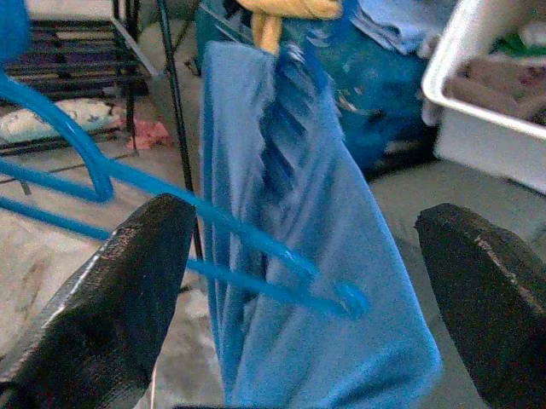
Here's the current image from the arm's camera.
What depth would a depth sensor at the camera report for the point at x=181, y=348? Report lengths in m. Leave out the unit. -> 0.84
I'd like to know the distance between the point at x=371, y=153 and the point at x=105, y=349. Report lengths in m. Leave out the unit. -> 0.62
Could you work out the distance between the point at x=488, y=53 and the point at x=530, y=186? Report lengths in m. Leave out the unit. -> 0.24
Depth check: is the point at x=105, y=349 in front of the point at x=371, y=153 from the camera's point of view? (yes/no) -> Yes
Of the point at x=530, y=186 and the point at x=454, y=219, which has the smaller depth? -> point at x=454, y=219
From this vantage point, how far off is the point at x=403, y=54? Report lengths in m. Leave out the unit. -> 0.56
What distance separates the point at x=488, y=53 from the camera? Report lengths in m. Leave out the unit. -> 0.60
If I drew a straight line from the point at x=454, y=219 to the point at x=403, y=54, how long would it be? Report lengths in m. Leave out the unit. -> 0.55
